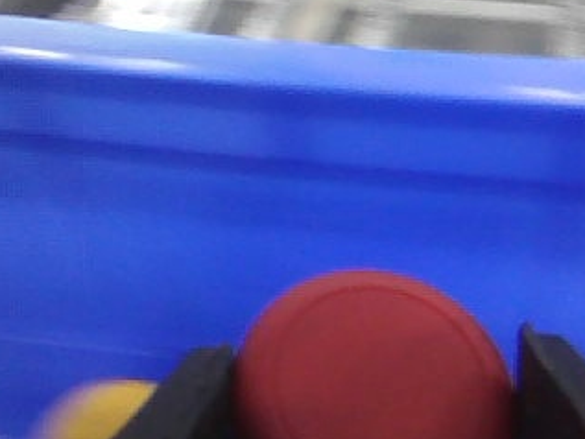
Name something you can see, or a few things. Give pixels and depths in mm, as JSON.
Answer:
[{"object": "red button", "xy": [373, 410], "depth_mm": 113}]

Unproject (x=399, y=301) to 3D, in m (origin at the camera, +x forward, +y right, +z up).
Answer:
(0.123, 0.015, -0.011)

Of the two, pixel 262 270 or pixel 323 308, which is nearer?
pixel 323 308

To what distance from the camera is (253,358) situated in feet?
0.384

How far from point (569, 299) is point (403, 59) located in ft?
0.308

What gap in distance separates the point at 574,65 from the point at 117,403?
0.479 feet

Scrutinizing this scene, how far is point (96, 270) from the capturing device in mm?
295

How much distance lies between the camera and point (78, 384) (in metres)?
0.336

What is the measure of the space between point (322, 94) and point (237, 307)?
0.111 metres

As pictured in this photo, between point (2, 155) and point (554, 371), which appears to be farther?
point (2, 155)

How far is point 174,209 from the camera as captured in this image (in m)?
0.255

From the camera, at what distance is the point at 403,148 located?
21.2 centimetres

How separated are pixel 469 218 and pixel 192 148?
0.073 metres

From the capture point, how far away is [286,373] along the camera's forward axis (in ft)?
0.379

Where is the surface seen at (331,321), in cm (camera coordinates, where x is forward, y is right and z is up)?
(12.0, 0.5, -1.3)

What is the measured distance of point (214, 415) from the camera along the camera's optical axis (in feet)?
0.333

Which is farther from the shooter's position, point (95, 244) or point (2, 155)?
point (95, 244)

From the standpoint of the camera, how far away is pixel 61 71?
8.53 inches
